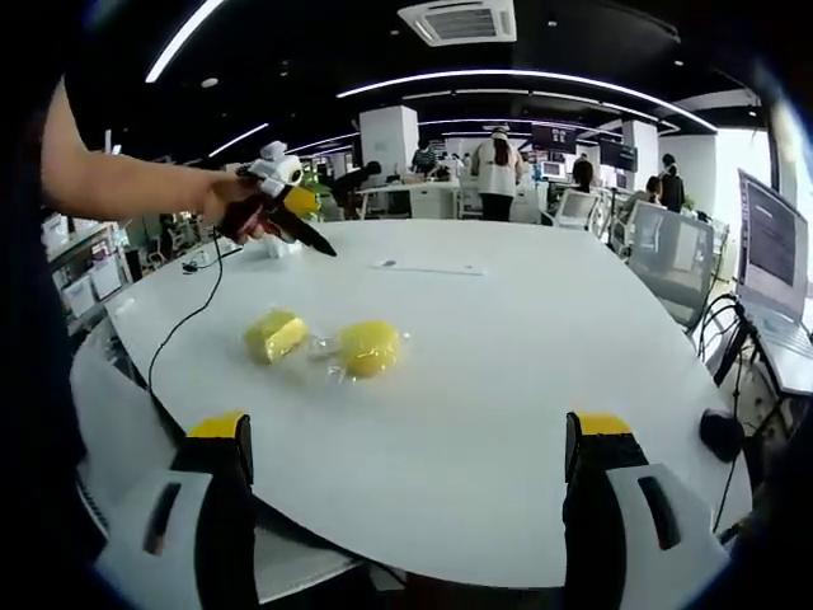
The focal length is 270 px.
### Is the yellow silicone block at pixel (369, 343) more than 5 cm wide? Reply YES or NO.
YES

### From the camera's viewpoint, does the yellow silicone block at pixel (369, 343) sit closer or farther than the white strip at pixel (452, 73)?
Closer

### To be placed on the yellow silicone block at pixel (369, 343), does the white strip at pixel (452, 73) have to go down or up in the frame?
Down

